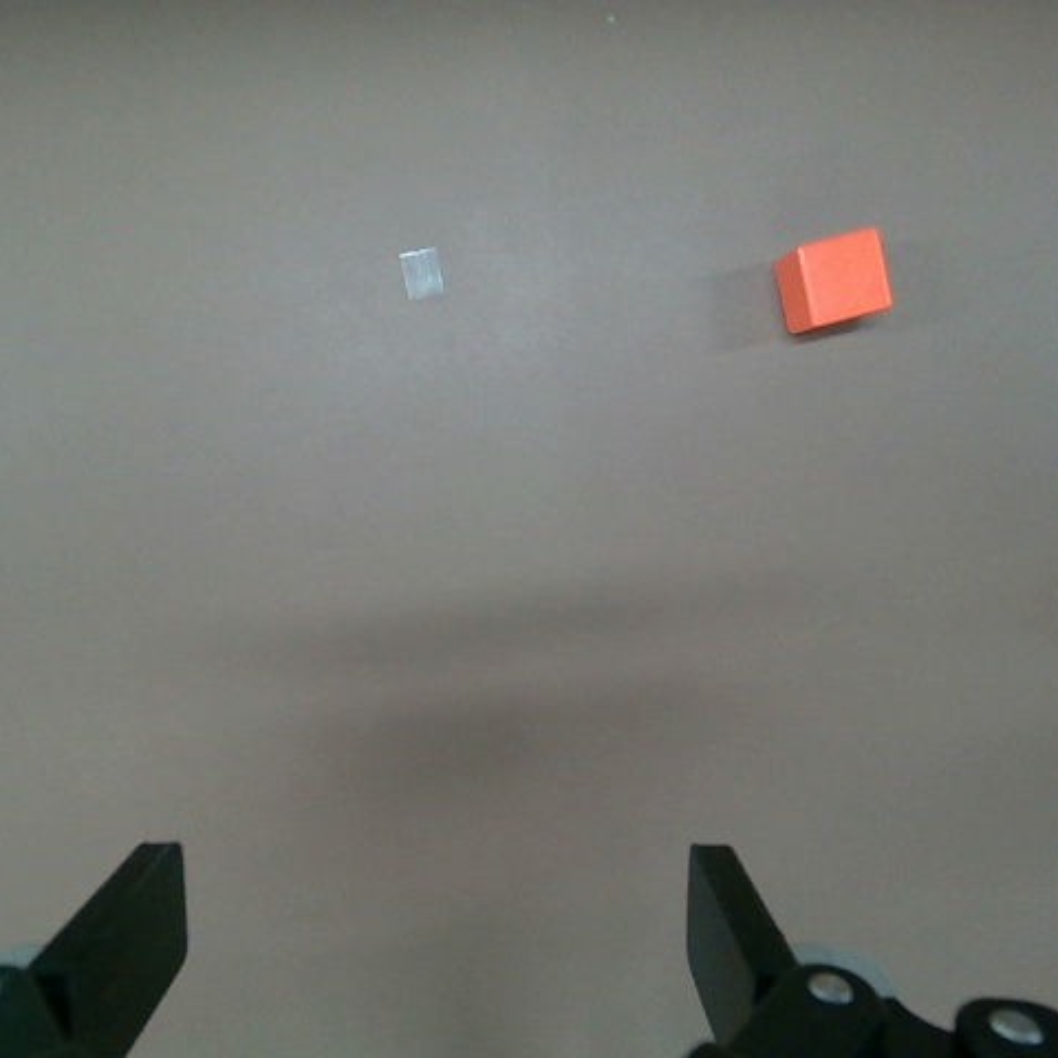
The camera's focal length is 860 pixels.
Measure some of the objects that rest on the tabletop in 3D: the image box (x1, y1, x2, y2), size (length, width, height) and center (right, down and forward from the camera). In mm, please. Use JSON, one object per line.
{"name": "orange block", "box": [774, 227, 893, 335], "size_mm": [55, 50, 42], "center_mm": [188, -154, 543]}

